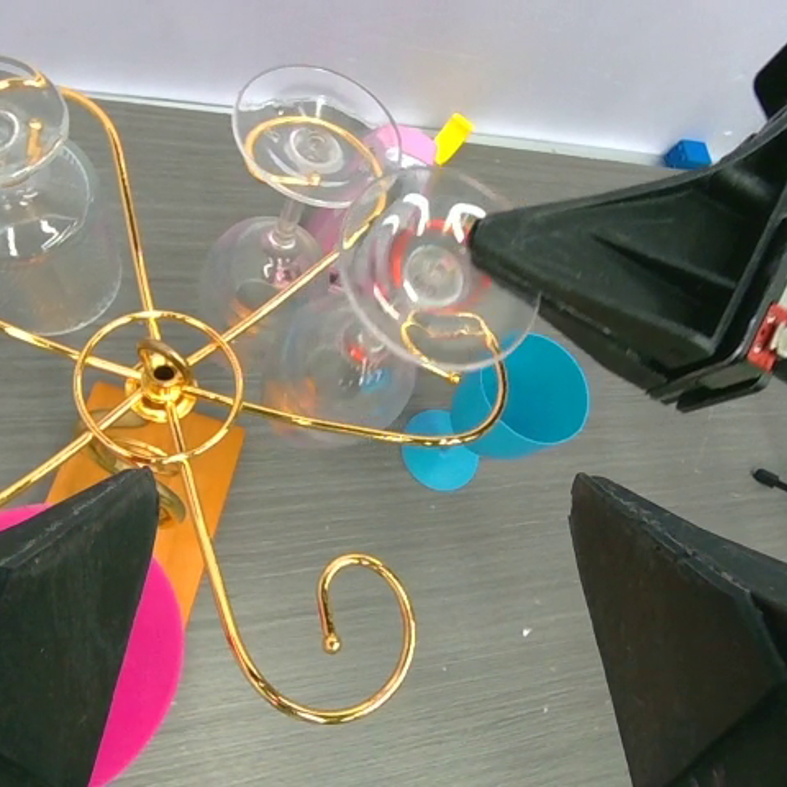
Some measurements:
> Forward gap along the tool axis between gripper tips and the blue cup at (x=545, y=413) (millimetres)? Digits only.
248
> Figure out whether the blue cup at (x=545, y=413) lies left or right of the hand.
right
